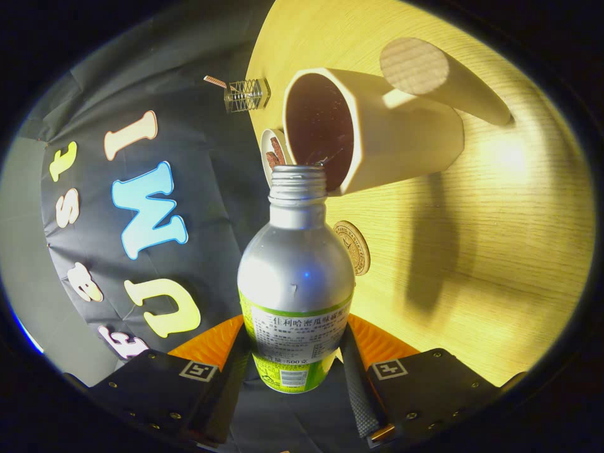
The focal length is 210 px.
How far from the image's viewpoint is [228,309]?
68.6 centimetres

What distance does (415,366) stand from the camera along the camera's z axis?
0.194ft

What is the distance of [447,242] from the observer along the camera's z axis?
181 mm

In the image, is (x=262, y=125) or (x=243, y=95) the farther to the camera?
(x=262, y=125)

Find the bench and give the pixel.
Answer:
(503, 251)

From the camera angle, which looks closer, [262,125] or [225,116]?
[262,125]

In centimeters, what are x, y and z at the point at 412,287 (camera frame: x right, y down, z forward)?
(15.7, 9.6, 25.0)

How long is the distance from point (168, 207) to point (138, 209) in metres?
0.138

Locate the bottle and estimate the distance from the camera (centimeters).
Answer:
(296, 283), 8.4 centimeters

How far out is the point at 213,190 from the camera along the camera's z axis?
667mm

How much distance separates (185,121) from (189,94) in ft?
0.591

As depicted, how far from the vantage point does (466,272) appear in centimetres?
16.1

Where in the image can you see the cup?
(390, 138)

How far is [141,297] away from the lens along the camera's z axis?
0.593 metres

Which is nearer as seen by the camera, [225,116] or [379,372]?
[379,372]

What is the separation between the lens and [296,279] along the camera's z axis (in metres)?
0.085

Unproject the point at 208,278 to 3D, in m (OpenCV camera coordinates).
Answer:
(-0.335, 0.212, 0.666)

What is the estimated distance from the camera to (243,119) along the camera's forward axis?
684 millimetres

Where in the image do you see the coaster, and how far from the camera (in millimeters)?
[355, 245], 349 millimeters

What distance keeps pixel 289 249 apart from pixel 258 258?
1.5cm

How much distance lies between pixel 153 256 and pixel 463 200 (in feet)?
2.787
